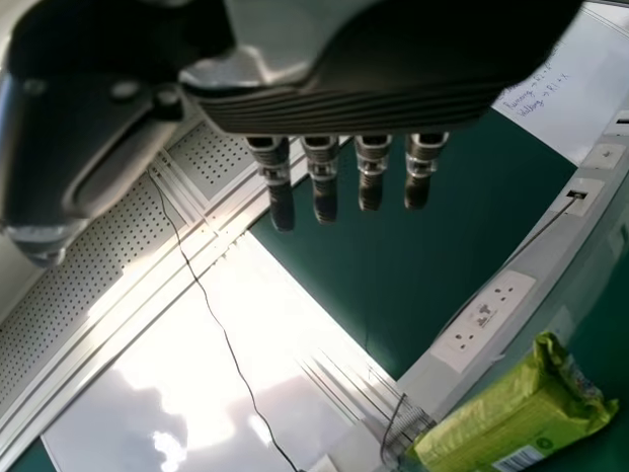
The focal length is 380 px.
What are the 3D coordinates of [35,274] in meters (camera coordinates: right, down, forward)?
(-0.796, 0.110, 0.925)

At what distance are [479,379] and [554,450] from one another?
446 millimetres

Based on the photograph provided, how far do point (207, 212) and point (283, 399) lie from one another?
18.55 inches

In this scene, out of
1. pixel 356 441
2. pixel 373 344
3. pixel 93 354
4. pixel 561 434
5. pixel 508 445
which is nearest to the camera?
pixel 561 434

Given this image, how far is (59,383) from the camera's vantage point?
0.783 m

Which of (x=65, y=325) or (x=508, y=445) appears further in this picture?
(x=65, y=325)

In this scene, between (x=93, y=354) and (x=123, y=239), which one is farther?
(x=123, y=239)

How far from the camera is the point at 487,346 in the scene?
56.5cm

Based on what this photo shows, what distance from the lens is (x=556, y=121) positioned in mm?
791

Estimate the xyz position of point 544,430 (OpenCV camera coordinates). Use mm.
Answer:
(105, 91, 143)

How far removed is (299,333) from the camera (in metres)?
0.746

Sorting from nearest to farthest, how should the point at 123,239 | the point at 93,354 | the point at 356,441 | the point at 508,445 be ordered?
the point at 508,445 < the point at 356,441 < the point at 93,354 < the point at 123,239

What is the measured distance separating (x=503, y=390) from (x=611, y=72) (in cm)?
106.0

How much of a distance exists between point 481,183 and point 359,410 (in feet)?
1.754

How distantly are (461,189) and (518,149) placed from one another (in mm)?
184

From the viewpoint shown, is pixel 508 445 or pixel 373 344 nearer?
pixel 508 445

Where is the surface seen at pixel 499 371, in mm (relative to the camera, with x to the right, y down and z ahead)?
(286, 212, 529)

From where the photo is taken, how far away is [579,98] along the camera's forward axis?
787 mm

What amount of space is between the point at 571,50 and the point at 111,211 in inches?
53.28

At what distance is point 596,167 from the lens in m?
0.674

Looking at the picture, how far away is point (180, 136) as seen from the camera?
1034mm

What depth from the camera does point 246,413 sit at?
69.7 centimetres

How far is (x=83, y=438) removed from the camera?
0.725m
